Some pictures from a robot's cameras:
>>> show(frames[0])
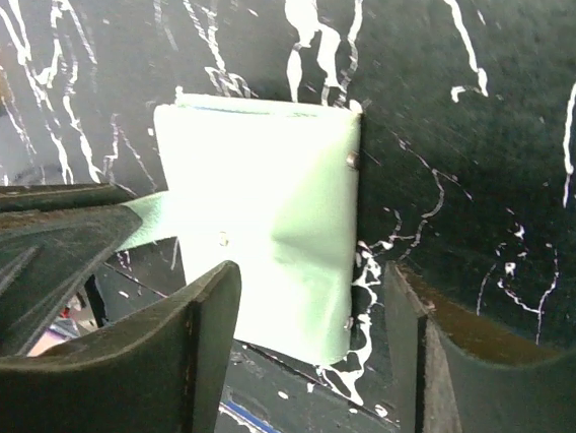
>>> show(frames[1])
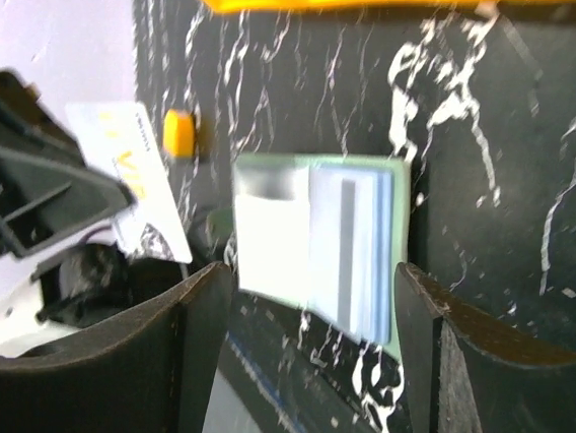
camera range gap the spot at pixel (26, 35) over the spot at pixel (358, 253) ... 40 cm
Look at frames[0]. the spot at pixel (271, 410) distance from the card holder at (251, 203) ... 16 cm
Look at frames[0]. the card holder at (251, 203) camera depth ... 18 cm
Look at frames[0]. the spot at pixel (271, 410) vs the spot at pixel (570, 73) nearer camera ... The spot at pixel (570, 73)
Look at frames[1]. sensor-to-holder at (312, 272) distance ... 28 cm
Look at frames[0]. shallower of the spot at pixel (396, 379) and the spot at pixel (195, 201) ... The spot at pixel (396, 379)
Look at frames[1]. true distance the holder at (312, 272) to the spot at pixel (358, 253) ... 5 cm
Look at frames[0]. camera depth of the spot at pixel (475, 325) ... 9 cm
